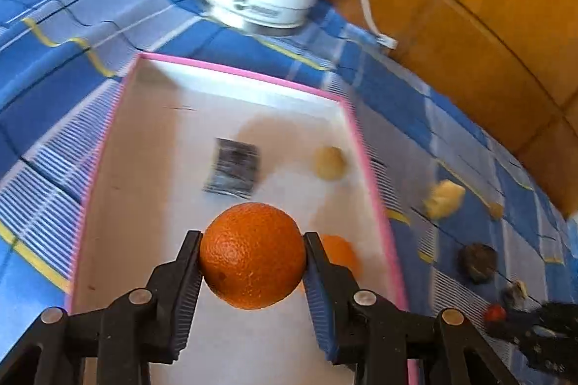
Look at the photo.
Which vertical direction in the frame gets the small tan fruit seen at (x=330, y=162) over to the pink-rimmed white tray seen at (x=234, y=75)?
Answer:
Up
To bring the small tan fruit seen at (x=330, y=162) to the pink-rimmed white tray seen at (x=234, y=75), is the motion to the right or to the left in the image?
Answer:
Left
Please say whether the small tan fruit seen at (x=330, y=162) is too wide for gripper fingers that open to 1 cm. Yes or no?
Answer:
Yes
